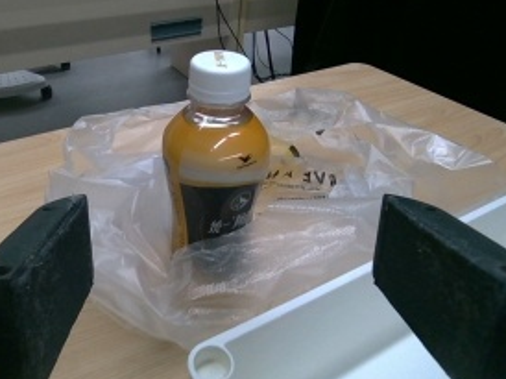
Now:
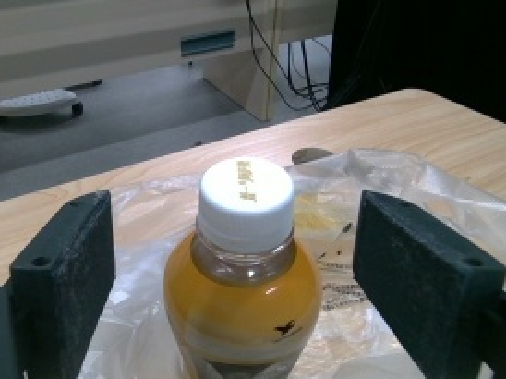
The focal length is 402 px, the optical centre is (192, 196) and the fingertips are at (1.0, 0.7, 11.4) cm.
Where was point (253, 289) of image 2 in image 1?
[224, 131]
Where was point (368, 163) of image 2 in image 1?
[311, 98]
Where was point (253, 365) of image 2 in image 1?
[224, 187]
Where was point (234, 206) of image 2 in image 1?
[213, 69]
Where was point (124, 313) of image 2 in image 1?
[129, 181]
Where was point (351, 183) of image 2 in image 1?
[298, 114]
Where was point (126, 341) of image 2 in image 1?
[131, 199]
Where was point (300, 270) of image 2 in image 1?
[254, 127]
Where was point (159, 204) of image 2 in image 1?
[147, 130]
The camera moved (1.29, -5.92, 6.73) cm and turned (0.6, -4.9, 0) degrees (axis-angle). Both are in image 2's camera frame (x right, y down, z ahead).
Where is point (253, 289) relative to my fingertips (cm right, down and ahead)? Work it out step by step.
Same point in image 1: (224, 131)
Lens distortion: small
Without the rotation = (224, 131) rotated by (-0.6, 4.9, 0) degrees = (259, 135)
Parallax in y = 135 - 289 = -154 px
Pixels from centre = 135 - 196 = -61 px
Depth = (focal length * move down - pixels from centre * move ahead) / parallax = (402 * (-5.92) - (-61) * 6.73) / (-154) = (-2379.84 - (-410.53)) / (-154) = -1969.31 / (-154) = 12.8 cm
Right of the camera = (x - centre x) * depth / focal length = (253 - 192) * 12.8 / 402 = 1.9 cm
Down from the camera = (y - centre y) * depth / focal length = (289 - 196) * 12.8 / 402 = 3.0 cm
From the fingertips = (right, down, depth) - fingertips = (1.9, 3.0, 12.8) - (1.0, 0.7, 11.4) = (0.9, 2.3, 1.4) cm
Between the fingers? no
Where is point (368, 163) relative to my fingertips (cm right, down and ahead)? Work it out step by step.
Same point in image 1: (311, 98)
Lens distortion: small
Without the rotation = (311, 98) rotated by (-0.6, 4.9, 0) degrees = (349, 100)
Parallax in y = 100 - 163 = -63 px
Pixels from centre = 100 - 196 = -96 px
Depth = (focal length * move down - pixels from centre * move ahead) / parallax = (402 * (-5.92) - (-96) * 6.73) / (-63) = (-2379.84 - (-646.08)) / (-63) = -1733.76 / (-63) = 27.5 cm
Right of the camera = (x - centre x) * depth / focal length = (368 - 192) * 27.5 / 402 = 12.0 cm
Down from the camera = (y - centre y) * depth / focal length = (163 - 196) * 27.5 / 402 = -2.3 cm
From the fingertips = (right, down, depth) - fingertips = (12.0, -2.3, 27.5) - (1.0, 0.7, 11.4) = (11.0, -3.0, 16.1) cm
Between the fingers? no
